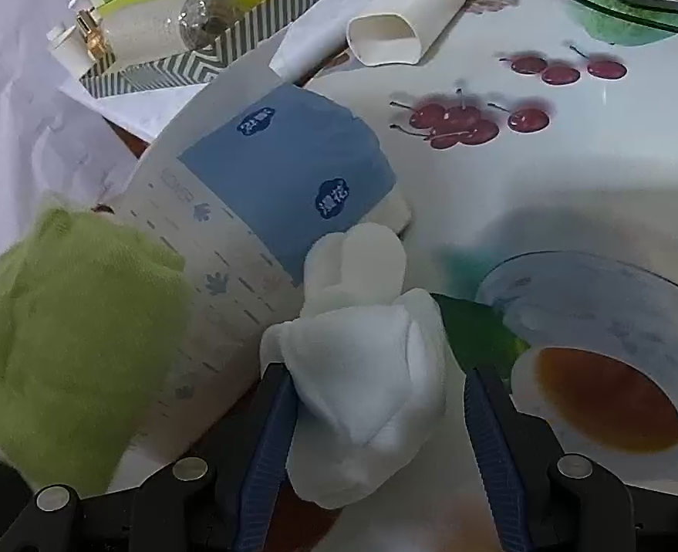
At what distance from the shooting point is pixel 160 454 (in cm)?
16.0

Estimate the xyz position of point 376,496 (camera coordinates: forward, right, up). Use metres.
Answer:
(0.134, 0.010, -0.067)

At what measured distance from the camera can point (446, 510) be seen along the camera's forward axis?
12.2 centimetres

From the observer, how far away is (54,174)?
86.0 centimetres

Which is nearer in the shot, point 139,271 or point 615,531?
point 615,531

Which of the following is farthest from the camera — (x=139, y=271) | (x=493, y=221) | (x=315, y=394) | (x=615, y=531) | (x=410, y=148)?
(x=410, y=148)

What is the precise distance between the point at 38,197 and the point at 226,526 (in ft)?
3.357

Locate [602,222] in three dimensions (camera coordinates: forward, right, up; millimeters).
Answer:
(151, 94, 19)

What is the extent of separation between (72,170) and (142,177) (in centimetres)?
91.8

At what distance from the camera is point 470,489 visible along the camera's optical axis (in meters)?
0.123

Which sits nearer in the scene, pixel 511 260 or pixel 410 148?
pixel 511 260

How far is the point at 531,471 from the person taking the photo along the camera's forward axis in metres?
0.077

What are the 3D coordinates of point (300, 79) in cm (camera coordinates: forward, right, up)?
(35.4, -3.2, 15.5)

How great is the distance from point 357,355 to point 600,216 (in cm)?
10.9

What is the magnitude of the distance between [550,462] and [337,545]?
0.261 feet

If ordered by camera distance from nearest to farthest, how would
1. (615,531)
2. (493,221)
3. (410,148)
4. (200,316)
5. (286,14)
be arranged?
(615,531) < (200,316) < (493,221) < (410,148) < (286,14)

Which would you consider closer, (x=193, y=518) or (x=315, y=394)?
(x=193, y=518)

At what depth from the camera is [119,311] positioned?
3.41 inches

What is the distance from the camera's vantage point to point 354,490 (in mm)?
112

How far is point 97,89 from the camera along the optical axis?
1.702 ft

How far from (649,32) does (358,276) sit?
22.6cm

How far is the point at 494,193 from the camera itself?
0.179 meters

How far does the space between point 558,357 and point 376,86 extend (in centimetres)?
18.8
